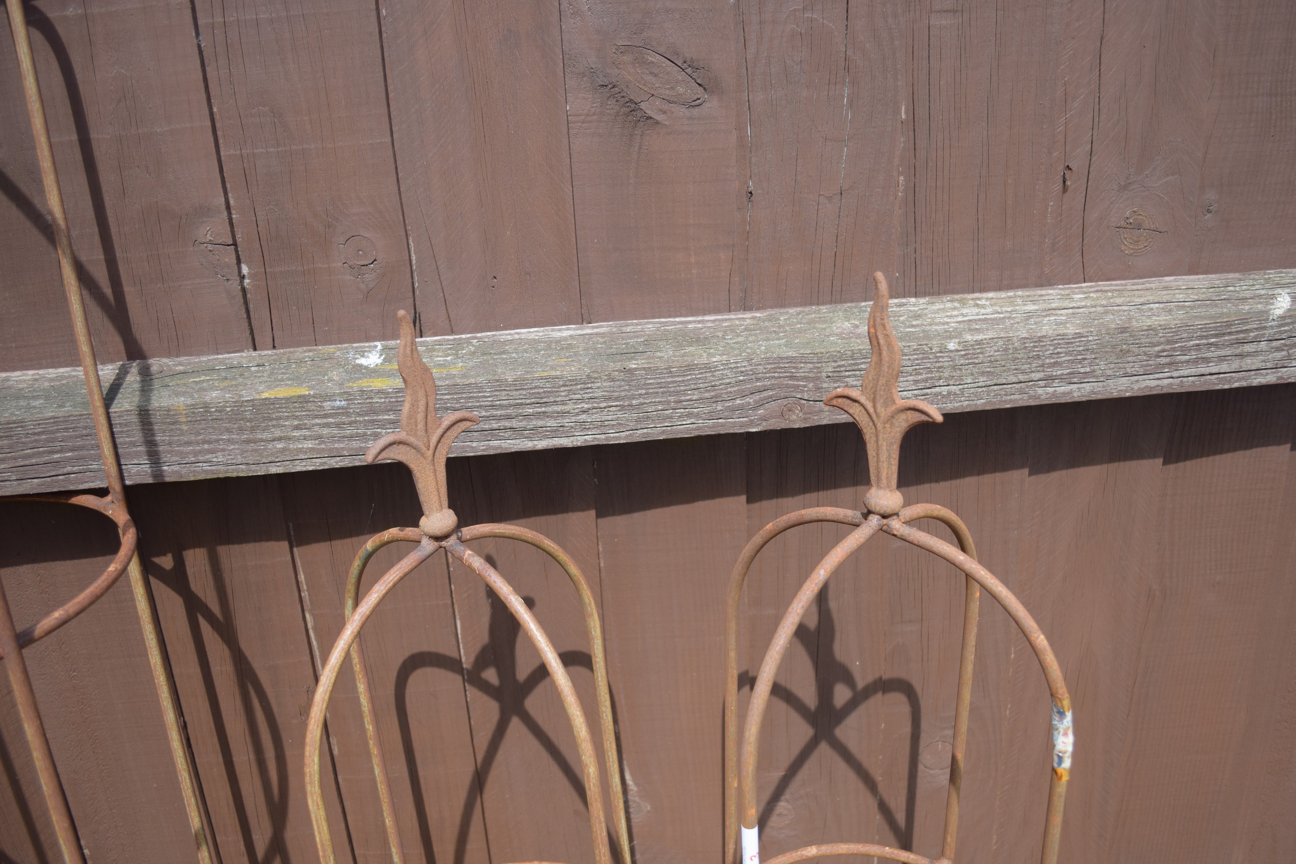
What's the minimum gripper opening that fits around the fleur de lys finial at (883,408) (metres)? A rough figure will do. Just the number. 0.07
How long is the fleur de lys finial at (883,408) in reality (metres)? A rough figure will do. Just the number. 0.15
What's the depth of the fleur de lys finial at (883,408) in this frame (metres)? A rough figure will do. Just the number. 0.57
